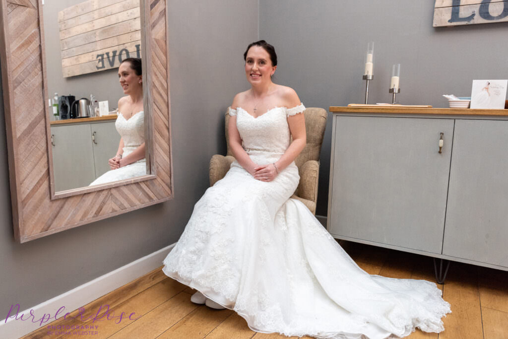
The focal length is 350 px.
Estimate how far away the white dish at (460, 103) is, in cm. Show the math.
Edge pixels: (448, 104), (470, 104)
Real size ≈ 11.8 cm
Size in the image = 470 − 448 = 22 px
Depth = focal length × real size ÷ size in the image = 350 × 11.8 ÷ 22 = 187.7 cm
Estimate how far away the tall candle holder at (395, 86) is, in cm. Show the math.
Edge pixels: (395, 64), (394, 104)
Real size ≈ 26.0 cm
Size in the image = √((395 − 394)² + (104 − 64)²) = 40 px
Depth = focal length × real size ÷ size in the image = 350 × 26.0 ÷ 40 = 227.5 cm
